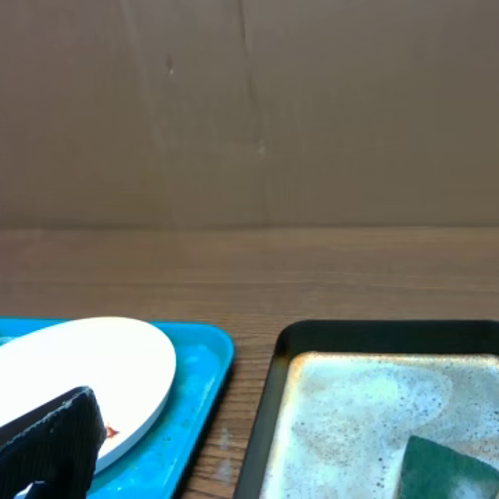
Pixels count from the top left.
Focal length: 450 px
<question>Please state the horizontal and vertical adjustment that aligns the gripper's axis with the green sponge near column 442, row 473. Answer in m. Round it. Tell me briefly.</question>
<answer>It's 0.07 m right and 0.14 m down.</answer>
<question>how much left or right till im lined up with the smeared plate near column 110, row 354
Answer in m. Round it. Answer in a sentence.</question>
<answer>Taken left-right from the claw, the smeared plate near column 110, row 354 is located 0.18 m left.</answer>
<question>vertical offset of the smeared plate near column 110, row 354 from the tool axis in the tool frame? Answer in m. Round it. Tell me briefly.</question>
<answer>It's 0.18 m down in the gripper's frame.</answer>
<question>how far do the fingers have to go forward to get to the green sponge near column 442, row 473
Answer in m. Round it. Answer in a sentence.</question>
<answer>The approach depth from the fingertips to the green sponge near column 442, row 473 is about 0.10 m.</answer>
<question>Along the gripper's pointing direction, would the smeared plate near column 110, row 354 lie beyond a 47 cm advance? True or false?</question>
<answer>False</answer>
